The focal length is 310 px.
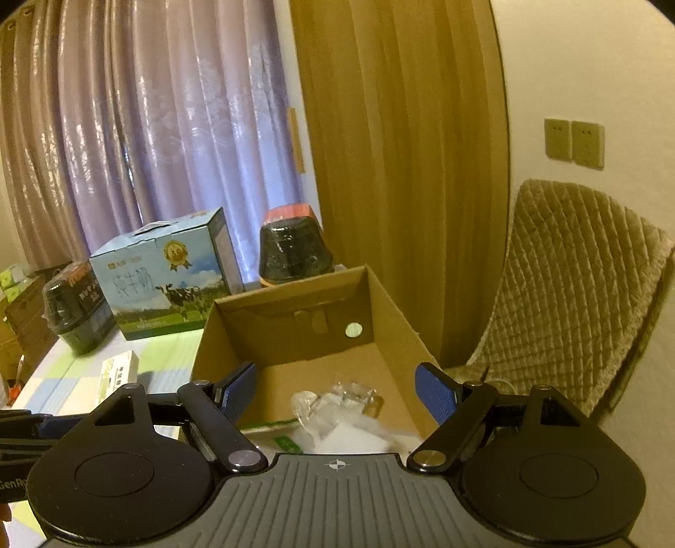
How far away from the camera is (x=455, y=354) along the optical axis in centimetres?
95.2

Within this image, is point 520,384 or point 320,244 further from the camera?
point 520,384

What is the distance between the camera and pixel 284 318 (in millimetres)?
423

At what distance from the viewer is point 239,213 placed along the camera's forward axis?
141.2cm

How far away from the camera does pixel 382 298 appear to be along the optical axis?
0.367m

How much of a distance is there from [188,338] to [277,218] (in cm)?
28.3

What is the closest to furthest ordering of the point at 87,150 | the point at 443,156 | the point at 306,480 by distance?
the point at 306,480 < the point at 443,156 < the point at 87,150

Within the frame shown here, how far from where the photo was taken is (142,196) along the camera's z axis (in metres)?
1.261

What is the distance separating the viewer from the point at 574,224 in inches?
18.30

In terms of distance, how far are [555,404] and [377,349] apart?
15.53 inches

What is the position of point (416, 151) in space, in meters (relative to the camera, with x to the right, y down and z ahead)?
(0.179, -0.315, 0.642)

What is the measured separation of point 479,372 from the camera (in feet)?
2.564

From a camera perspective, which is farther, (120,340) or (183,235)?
(120,340)

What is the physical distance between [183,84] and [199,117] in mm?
198

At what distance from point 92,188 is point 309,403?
1.612 metres

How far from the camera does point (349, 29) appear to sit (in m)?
0.492

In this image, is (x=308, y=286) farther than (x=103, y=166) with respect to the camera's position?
No

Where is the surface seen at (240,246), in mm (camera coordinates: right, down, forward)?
(-464, -221, 1478)

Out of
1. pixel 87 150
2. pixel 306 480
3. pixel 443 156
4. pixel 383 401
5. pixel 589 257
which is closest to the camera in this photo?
pixel 306 480

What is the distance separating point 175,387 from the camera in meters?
0.441

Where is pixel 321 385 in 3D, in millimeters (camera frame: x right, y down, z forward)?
(-20, 127, 417)

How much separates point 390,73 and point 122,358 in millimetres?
753

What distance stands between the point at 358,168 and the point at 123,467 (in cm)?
67.7
